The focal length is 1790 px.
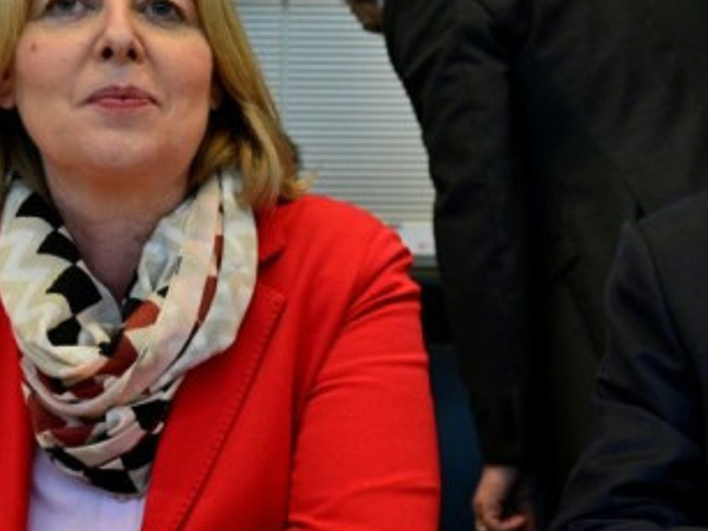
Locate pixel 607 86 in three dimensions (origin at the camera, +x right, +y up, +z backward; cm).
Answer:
(35, 25, -248)

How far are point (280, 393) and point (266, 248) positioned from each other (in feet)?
0.54

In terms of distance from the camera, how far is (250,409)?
1.69 m

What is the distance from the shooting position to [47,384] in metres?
1.70

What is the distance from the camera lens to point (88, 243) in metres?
1.88

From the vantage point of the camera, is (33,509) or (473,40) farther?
(473,40)

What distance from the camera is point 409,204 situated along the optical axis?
141 inches

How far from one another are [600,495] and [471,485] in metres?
1.28

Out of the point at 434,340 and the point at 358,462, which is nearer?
the point at 358,462

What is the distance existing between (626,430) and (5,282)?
0.61 meters

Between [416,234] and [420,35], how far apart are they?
1.00 meters

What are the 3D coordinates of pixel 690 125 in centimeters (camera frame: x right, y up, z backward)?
(47, 19, -245)

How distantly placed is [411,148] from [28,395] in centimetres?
195

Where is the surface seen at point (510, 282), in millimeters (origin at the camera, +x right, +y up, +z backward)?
(218, -24, -2487)

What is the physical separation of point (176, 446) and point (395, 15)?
1121 mm

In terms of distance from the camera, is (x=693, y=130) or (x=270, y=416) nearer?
(x=270, y=416)

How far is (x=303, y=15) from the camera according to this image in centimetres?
363

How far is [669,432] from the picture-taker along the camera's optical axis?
1.56 meters

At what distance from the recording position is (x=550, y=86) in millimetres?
2505

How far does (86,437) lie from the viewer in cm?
166

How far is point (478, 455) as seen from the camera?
110 inches
